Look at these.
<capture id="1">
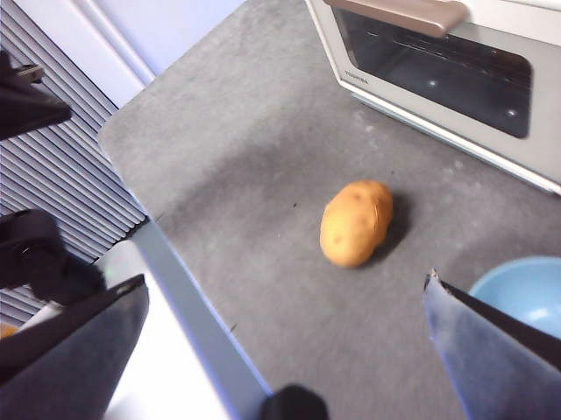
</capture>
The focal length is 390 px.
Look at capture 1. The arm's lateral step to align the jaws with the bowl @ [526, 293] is 0.191 m to the right.
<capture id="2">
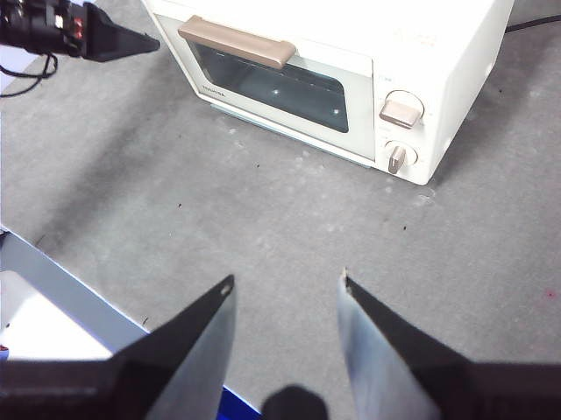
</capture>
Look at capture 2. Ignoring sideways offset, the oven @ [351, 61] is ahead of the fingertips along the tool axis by 0.262 m.
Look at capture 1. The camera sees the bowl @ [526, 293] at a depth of 0.317 m.
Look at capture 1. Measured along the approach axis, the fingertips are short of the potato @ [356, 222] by 0.233 m.
